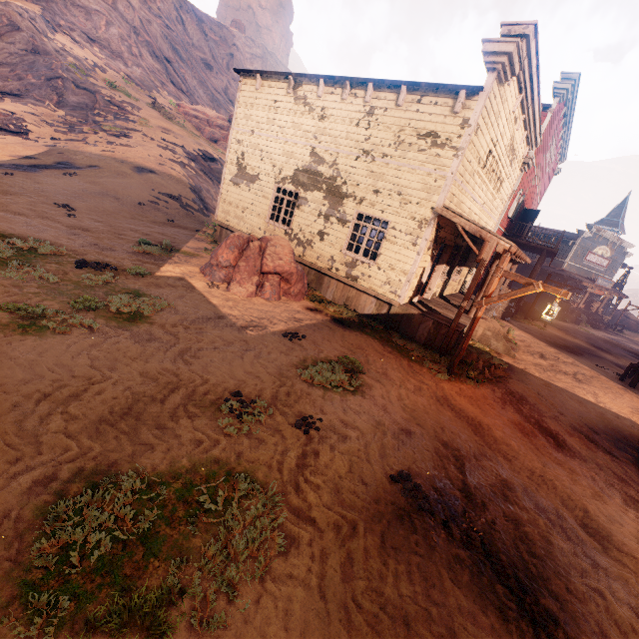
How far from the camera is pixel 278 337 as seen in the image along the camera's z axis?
770cm

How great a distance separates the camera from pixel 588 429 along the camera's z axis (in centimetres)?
823

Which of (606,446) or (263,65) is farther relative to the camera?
(263,65)

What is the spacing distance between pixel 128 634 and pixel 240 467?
173cm

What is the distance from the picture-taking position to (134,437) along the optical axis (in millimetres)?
3926

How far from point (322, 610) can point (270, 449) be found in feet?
6.13

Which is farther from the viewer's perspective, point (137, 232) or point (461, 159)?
point (137, 232)

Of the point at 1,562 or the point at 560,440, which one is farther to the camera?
the point at 560,440

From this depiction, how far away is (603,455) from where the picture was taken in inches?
282

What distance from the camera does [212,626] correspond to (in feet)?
8.13

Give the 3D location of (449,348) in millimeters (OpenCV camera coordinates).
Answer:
(4158, 940, 10195)

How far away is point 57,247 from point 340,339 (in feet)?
27.2

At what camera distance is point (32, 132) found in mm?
20531

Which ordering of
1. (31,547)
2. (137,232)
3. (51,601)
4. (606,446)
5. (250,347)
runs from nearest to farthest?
(51,601) → (31,547) → (250,347) → (606,446) → (137,232)

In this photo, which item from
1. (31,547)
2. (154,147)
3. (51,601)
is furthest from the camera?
(154,147)

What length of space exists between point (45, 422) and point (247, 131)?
13.4m

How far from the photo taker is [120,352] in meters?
5.36

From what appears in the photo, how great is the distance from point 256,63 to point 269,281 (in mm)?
77210

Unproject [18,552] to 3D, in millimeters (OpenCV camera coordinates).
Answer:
(-2438, 1888, 2588)

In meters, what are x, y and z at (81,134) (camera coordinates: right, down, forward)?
(-16.36, -12.73, 21.95)

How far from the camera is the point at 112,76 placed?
3036 centimetres

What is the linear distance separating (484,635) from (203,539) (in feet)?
9.28

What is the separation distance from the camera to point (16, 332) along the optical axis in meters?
5.04
